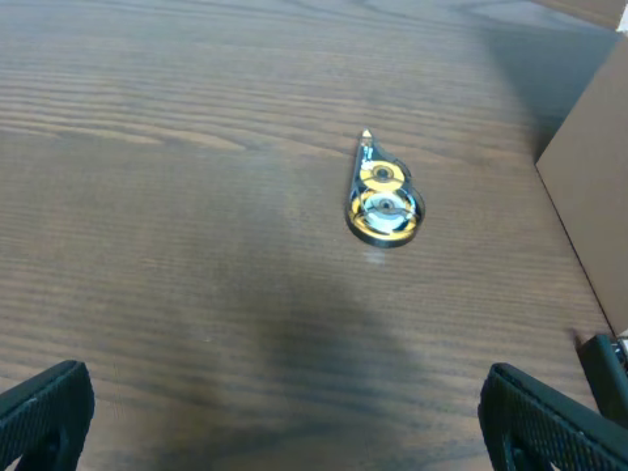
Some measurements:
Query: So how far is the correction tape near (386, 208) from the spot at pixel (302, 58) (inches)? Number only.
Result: 8
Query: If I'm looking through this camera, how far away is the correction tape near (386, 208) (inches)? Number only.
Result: 10
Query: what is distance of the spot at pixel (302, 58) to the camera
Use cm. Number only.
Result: 38
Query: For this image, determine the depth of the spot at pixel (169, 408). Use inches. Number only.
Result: 8
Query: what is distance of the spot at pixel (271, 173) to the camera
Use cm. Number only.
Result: 29
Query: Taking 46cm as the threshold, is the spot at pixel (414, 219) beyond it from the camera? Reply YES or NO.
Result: NO
